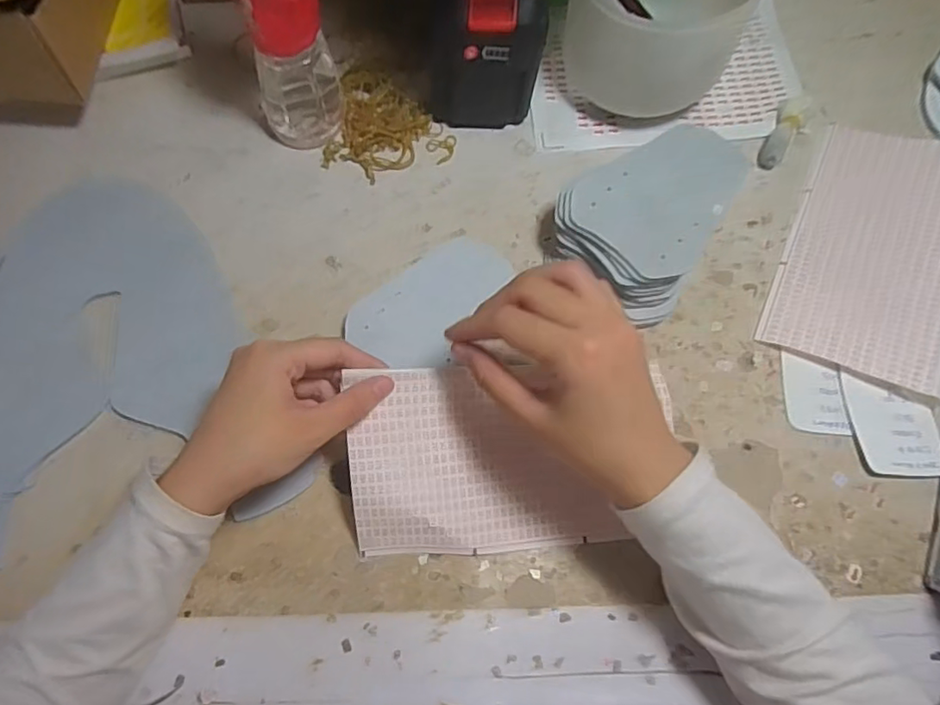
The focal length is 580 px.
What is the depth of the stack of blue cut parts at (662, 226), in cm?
40.1
